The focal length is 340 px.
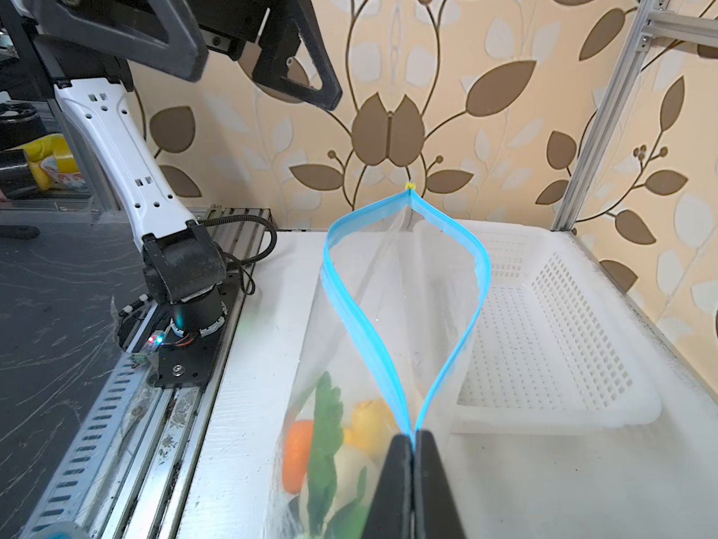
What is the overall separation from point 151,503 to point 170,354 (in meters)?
0.166

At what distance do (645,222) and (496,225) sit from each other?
0.309 m

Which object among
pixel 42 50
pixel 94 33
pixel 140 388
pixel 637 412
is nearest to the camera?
pixel 94 33

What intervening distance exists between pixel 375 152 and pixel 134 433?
1.880 ft

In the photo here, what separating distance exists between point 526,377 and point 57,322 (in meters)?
0.673

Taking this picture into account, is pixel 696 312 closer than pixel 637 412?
No

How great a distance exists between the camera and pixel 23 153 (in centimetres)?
78.8

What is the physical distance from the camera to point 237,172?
29.36 inches

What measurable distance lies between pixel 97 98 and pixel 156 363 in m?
0.299

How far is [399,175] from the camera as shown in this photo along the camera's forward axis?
756 mm

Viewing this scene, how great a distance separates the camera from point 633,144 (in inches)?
24.27

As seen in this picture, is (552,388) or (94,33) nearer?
(94,33)

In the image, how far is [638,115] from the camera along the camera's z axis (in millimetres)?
600

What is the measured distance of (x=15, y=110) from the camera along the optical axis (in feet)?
2.800

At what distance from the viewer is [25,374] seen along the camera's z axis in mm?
496

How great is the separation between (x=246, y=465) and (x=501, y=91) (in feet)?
2.361

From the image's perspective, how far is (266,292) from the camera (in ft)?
2.000

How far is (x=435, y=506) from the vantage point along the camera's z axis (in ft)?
0.222

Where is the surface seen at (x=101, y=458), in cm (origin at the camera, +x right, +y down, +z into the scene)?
(-26.7, 18.6, 41.8)

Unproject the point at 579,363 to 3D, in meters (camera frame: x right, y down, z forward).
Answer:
(0.315, 0.125, 0.451)

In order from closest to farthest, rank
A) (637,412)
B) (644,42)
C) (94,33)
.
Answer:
1. (94,33)
2. (637,412)
3. (644,42)

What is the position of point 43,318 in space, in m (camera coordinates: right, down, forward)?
(-0.437, 0.063, 0.563)

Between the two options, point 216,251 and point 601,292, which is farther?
point 601,292
